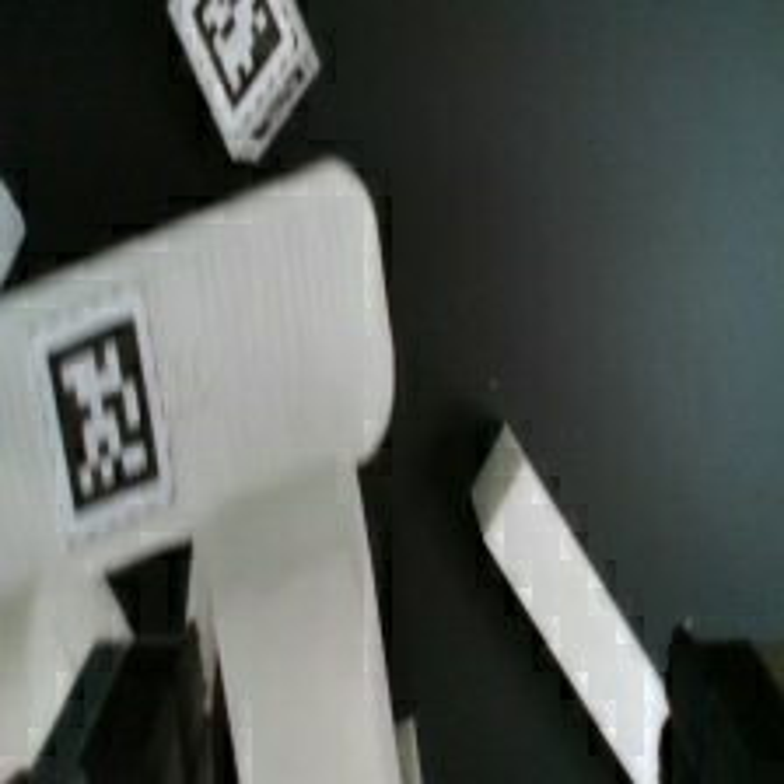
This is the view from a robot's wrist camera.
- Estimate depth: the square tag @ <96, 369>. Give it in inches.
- 4.7 in
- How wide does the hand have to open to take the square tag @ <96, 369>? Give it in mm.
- 24 mm
